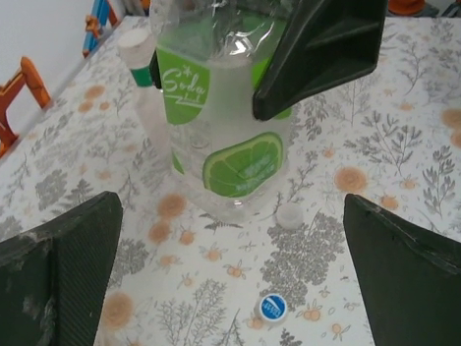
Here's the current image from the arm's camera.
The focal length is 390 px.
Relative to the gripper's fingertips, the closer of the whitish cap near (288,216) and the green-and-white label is the green-and-white label.
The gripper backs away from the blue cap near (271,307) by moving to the left.
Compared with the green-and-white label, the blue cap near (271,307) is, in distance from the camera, farther.
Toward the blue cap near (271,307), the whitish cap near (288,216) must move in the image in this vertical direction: down.
